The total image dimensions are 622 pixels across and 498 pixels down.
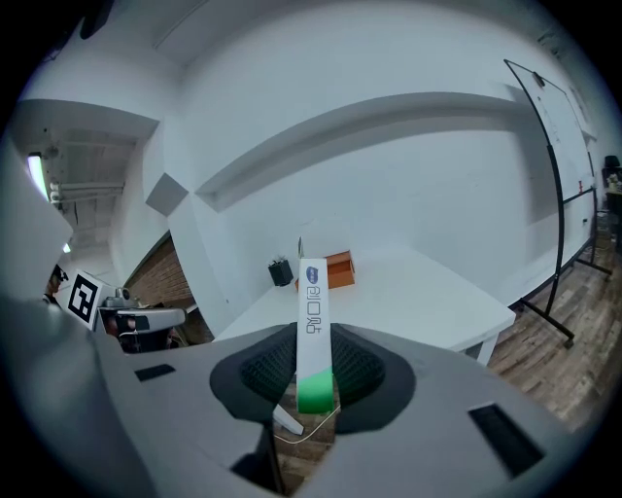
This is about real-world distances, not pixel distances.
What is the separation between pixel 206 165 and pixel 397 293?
128.8 cm

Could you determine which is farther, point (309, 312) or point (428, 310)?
point (428, 310)

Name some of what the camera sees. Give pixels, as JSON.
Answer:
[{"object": "orange box", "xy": [338, 268]}]

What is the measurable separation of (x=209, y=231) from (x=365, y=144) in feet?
3.944

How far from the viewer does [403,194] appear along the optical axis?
2.495 feet

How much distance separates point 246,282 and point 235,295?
0.139 metres

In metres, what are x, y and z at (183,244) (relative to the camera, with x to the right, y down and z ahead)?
(-1.038, -0.037, 0.962)

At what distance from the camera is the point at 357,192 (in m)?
0.821

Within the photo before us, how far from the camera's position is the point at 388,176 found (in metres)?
0.760

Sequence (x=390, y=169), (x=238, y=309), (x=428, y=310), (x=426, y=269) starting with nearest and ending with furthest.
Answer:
(x=428, y=310) → (x=426, y=269) → (x=390, y=169) → (x=238, y=309)

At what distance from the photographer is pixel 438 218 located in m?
0.734

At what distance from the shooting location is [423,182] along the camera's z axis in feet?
2.349

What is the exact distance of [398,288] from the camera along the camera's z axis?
0.465 m

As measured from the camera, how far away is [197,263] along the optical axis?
0.952m

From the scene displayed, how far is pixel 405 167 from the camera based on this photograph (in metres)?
0.724

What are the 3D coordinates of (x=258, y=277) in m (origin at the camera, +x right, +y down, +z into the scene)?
(-0.422, 0.223, 1.100)

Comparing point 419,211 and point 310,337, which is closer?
point 310,337

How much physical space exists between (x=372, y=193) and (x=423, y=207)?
1.077 ft
